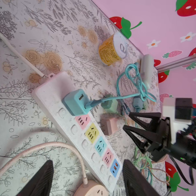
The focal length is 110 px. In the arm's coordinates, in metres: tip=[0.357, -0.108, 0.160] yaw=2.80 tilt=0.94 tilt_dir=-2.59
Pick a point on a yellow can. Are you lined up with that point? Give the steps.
Yellow can: pixel (112, 50)
Where the gripper would land if lowered straight down: (41, 149)
Error right in the image ≈ 0.168 m
Error up in the image ≈ 0.234 m
Image right, in the arm's axes = (cos(yaw), sin(yaw)) = (cos(2.80), sin(2.80)) = (-0.942, 0.335)
Image up, in the arm's axes = (-sin(yaw), cos(yaw)) = (-0.335, -0.942)
Move = error right * image right + error up * image up = 0.168 * (-0.942, 0.335) + 0.234 * (-0.335, -0.942) = (-0.237, -0.164) m
Target = tip + move = (0.357, -0.108) + (-0.237, -0.164) = (0.120, -0.272) m
Length of the move = sqrt((-0.237)^2 + (-0.164)^2) = 0.288 m
Lined up (within 0.02 m)? 0.288 >= 0.02, so no
